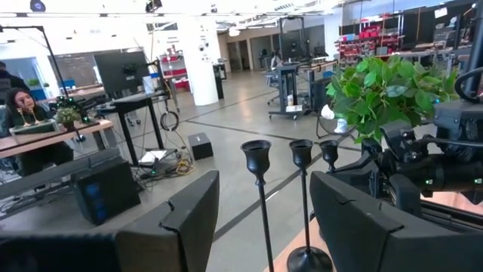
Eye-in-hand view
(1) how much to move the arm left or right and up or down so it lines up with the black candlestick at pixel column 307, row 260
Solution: 8.5 centimeters to the right and 24.3 centimeters down
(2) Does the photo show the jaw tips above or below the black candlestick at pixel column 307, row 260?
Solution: above
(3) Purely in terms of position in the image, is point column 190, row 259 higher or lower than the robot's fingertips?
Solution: lower
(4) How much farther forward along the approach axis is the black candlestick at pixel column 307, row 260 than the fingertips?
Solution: ~18.5 centimeters
